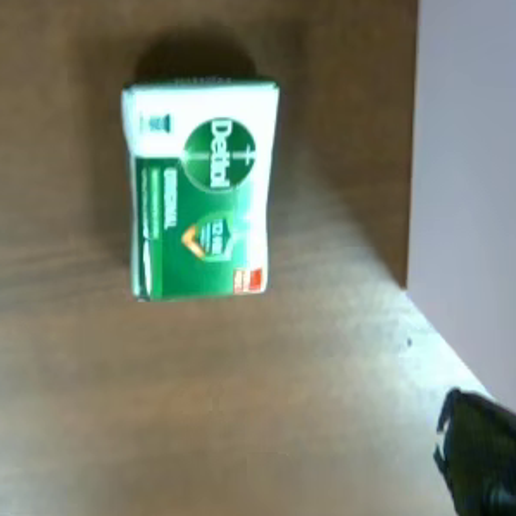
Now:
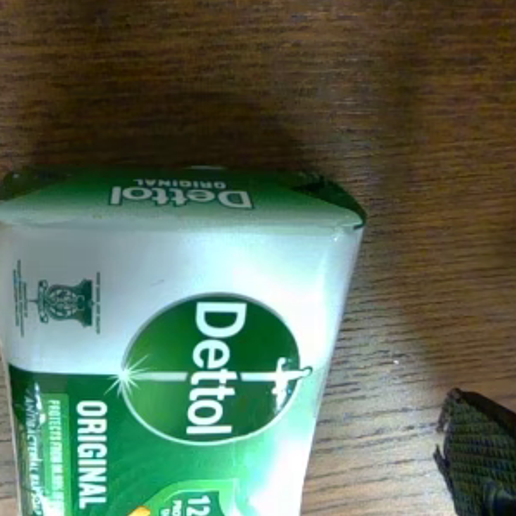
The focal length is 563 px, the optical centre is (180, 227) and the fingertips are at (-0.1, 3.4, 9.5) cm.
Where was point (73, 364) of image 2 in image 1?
[162, 152]
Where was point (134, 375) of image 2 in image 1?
[186, 157]
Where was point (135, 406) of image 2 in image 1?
[188, 172]
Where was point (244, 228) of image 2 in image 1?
[229, 88]
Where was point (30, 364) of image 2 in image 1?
[144, 154]
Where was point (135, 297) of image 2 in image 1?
[186, 120]
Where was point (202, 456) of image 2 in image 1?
[218, 199]
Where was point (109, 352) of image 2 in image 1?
[177, 145]
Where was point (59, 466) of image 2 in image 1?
[155, 206]
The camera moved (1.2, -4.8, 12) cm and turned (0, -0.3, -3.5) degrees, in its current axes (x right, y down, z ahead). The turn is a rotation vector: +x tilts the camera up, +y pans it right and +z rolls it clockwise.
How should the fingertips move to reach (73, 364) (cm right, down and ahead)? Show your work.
In image 1: (162, 152)
Lens distortion: small
With the camera's turn undone = (162, 152) rotated by (0, 0.3, 3.5) degrees = (170, 151)
Disparity in y = 151 - 364 = -213 px
Pixels from centre = 151 - 227 = -76 px
Depth = (focal length * move down - pixels from centre * move ahead) / disparity = (563 * (-4.8) - (-76) * 12) / (-213) = (-2702.4 - (-912)) / (-213) = -1790.4 / (-213) = 8.4 cm
Right of the camera = (x - centre x) * depth / focal length = (73 - 180) * 8.4 / 563 = -1.6 cm
Down from the camera = (y - centre y) * depth / focal length = (364 - 227) * 8.4 / 563 = 2.0 cm
From the fingertips = (right, down, depth) - fingertips = (-1.6, 2.0, 8.4) - (-0.1, 3.4, 9.5) = (-1.5, -1.4, -1.1) cm
Is that point where the fingertips would close? maybe
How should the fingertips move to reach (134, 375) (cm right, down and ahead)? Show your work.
In image 1: (186, 157)
Lens distortion: small
With the camera's turn undone = (186, 157) rotated by (0, 0.3, 3.5) degrees = (193, 158)
Disparity in y = 158 - 375 = -217 px
Pixels from centre = 158 - 227 = -69 px
Depth = (focal length * move down - pixels from centre * move ahead) / disparity = (563 * (-4.8) - (-69) * 12) / (-217) = (-2702.4 - (-828)) / (-217) = -1874.4 / (-217) = 8.6 cm
Right of the camera = (x - centre x) * depth / focal length = (134 - 180) * 8.6 / 563 = -0.7 cm
Down from the camera = (y - centre y) * depth / focal length = (375 - 227) * 8.6 / 563 = 2.3 cm
From the fingertips = (right, down, depth) - fingertips = (-0.7, 2.3, 8.6) - (-0.1, 3.4, 9.5) = (-0.6, -1.1, -0.9) cm
Is that point where the fingertips would close? maybe
